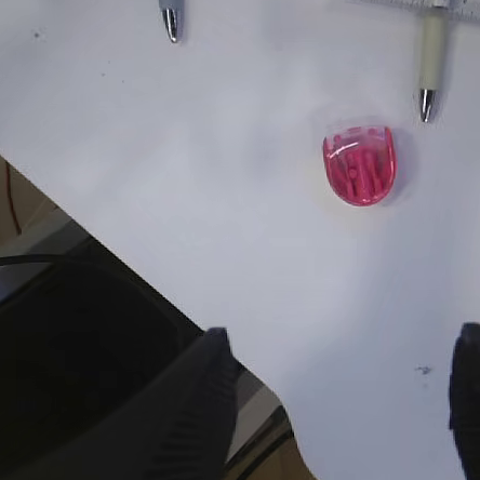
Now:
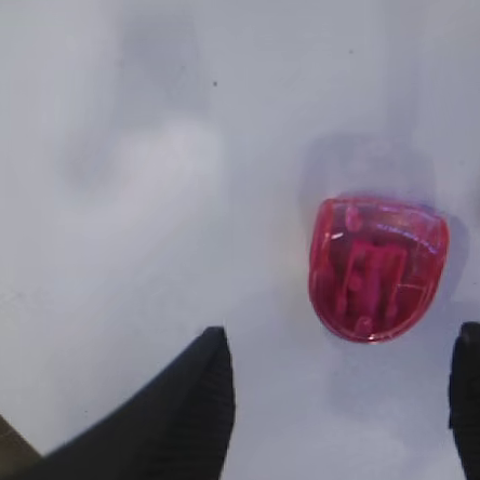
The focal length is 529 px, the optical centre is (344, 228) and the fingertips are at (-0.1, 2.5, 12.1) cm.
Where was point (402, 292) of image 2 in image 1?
[379, 170]
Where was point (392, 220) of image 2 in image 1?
[359, 135]
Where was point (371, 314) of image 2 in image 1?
[367, 188]
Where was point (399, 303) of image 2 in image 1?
[379, 177]
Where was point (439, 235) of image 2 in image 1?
[387, 134]
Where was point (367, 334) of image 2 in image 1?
[368, 200]
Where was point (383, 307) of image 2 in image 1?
[372, 182]
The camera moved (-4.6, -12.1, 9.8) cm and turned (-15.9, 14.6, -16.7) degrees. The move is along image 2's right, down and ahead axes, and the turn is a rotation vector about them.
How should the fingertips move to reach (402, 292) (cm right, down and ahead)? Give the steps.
Match in image 1: (379, 170)
Lens distortion: small
Corrected for the turn = (379, 170) rotated by (15.9, -14.6, 16.7) degrees = (281, 6)
Parallax in y = 6 - 292 = -286 px
Pixels from centre = 6 - 228 = -222 px
Depth = (focal length × move down - pixels from centre × move ahead) / parallax = (529 × (-12.1) - (-222) × 9.8) / (-286) = (-6400.9 - (-2175.6)) / (-286) = -4225.3 / (-286) = 14.8 cm
Right of the camera = (x - centre x) × depth / focal length = (402 - 344) × 14.8 / 529 = 1.6 cm
Down from the camera = (y - centre y) × depth / focal length = (292 - 228) × 14.8 / 529 = 1.8 cm
Offset = (right, down, depth) - fingertips = (1.6, 1.8, 14.8) - (-0.1, 2.5, 12.1) = (1.7, -0.7, 2.7) cm
Is that point where the fingertips would close? no
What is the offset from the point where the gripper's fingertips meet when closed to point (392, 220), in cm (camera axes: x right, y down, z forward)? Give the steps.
Match in image 1: (359, 135)
Lens distortion: small
Corrected for the turn = (359, 135) rotated by (15.9, -14.6, 16.7) degrees = (271, -42)
Parallax in y = -42 - 220 = -262 px
Pixels from centre = -42 - 228 = -270 px
Depth = (focal length × move down - pixels from centre × move ahead) / parallax = (529 × (-12.1) - (-270) × 9.8) / (-262) = (-6400.9 - (-2646)) / (-262) = -3754.9 / (-262) = 14.3 cm
Right of the camera = (x - centre x) × depth / focal length = (392 - 344) × 14.3 / 529 = 1.3 cm
Down from the camera = (y - centre y) × depth / focal length = (220 - 228) × 14.3 / 529 = -0.2 cm
Offset = (right, down, depth) - fingertips = (1.3, -0.2, 14.3) - (-0.1, 2.5, 12.1) = (1.4, -2.7, 2.2) cm
Is that point where the fingertips would close? no
